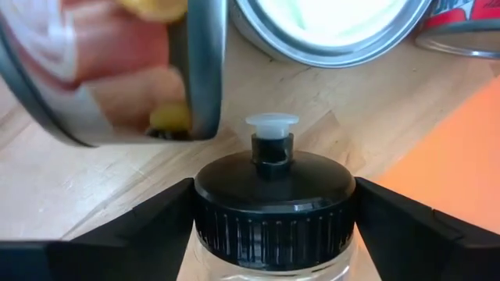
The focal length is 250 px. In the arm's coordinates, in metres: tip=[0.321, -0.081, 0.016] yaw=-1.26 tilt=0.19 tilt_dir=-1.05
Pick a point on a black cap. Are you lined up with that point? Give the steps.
Black cap: at (275, 204)
Spot straight below the gripper: (275, 186)
Offset right in the image ≈ -0.008 m
Offset up in the image ≈ 0.009 m, after correcting for the viewing angle (in raw pixels, the point is below the landing spot)
Image right, in the arm's axes = (cos(yaw), sin(yaw)) = (cos(-1.26), sin(-1.26)) = (0.306, -0.952)
Image up, in the arm's axes = (-sin(yaw), cos(yaw)) = (0.952, 0.306)
Move = offset right × image right + offset up × image up = -0.008 × (0.306, -0.952) + 0.009 × (0.952, 0.306) = (0.006, 0.010) m
New position = tip + move = (0.321, -0.081) + (0.006, 0.010) = (0.327, -0.071) m
Distance to move = √(0.006² + 0.010²) = 0.012 m
Lined up (within 0.02 m)? 0.012 < 0.02, so yes
